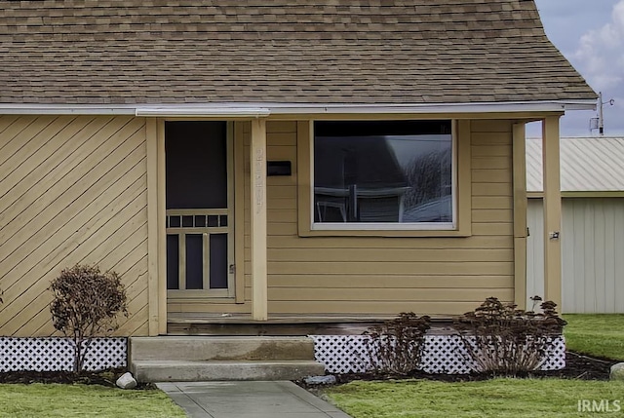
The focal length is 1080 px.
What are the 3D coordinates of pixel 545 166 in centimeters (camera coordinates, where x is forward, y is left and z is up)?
(1067, -232, 43)

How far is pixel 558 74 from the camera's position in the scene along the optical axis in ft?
36.2

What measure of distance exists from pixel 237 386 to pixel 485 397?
86.2 inches

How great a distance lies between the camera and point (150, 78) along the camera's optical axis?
11.0 meters

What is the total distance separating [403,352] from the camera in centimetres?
1037

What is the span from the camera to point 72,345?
1046 cm

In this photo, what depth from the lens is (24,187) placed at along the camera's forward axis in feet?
34.6

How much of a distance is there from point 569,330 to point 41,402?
377 inches

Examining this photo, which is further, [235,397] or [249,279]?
[249,279]

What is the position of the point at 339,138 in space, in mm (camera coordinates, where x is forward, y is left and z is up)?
(11891, -307, 776)

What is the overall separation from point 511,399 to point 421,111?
3174 millimetres

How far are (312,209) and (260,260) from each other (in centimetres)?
141

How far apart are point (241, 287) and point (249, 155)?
145 cm

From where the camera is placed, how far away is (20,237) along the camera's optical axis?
34.6ft

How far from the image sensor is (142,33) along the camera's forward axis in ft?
38.9

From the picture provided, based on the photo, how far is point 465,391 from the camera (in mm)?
9219

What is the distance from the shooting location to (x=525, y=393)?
898 centimetres

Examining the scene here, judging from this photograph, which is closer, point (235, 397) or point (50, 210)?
point (235, 397)

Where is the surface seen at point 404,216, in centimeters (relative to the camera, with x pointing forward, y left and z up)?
(1185, -101, -9)

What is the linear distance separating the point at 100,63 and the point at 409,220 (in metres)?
3.72

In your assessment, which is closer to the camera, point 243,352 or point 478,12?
point 243,352
